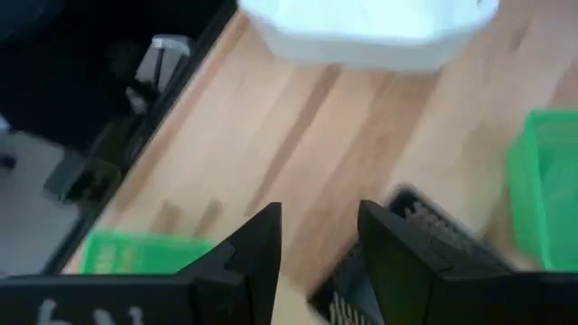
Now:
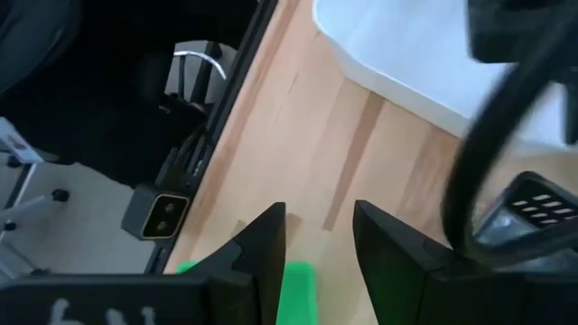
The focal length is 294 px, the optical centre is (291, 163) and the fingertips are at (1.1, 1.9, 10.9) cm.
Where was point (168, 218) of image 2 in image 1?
[95, 188]
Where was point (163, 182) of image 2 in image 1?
[95, 154]
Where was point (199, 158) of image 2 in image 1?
[139, 137]
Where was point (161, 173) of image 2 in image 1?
[95, 145]
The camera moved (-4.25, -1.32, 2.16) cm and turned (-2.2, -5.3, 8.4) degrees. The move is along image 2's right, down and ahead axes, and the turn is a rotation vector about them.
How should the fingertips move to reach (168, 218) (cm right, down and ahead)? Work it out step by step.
Same point in image 1: (95, 188)
Lens distortion: small
Corrected for the turn = (95, 188) rotated by (2.2, 5.3, -8.4) degrees = (137, 200)
Disparity in x = 137 - 168 = -31 px
Pixels from centre = 137 - 291 = -154 px
Depth = (focal length × move right - pixels from centre × move ahead) / disparity = (294 × (-4.25) - (-154) × 2.16) / (-31) = (-1249.5 - (-332.64)) / (-31) = -916.86 / (-31) = 29.6 cm
Right of the camera = (x - centre x) × depth / focal length = (168 - 291) × 29.6 / 294 = -12.4 cm
Down from the camera = (y - centre y) × depth / focal length = (218 - 163) × 29.6 / 294 = 5.5 cm
Offset = (right, down, depth) - fingertips = (-12.4, 5.5, 29.6) - (1.1, 1.9, 10.9) = (-13.5, 3.6, 18.7) cm
Between the fingers? no
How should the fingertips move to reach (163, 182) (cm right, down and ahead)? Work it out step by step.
Same point in image 1: (95, 154)
Lens distortion: small, but the shift is too small to rely on once the turn is undone
Depth by eye ≈ 28.5 cm
Right of the camera = (x - centre x) × depth / focal length = (163 - 291) × 28.5 / 294 = -12.4 cm
Down from the camera = (y - centre y) × depth / focal length = (182 - 163) × 28.5 / 294 = 1.8 cm
Offset = (right, down, depth) - fingertips = (-12.4, 1.8, 28.5) - (1.1, 1.9, 10.9) = (-13.5, -0.1, 17.6) cm
Between the fingers? no
